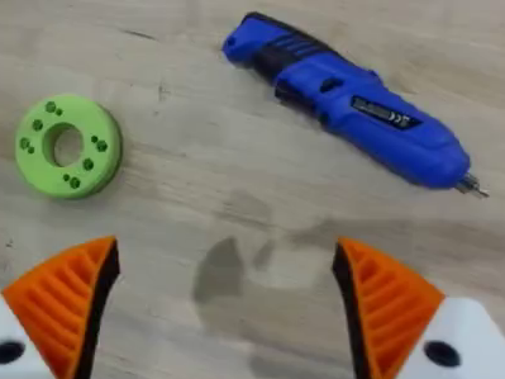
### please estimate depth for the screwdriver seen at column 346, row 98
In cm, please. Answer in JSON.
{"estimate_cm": 33.0}

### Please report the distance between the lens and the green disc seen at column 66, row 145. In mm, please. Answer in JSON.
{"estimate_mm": 402}

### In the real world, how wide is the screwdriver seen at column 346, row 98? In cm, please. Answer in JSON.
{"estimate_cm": 4.9}

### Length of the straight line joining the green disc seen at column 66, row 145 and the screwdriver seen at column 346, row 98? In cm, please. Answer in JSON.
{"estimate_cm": 23.4}

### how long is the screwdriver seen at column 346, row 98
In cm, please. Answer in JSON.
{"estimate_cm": 21.7}

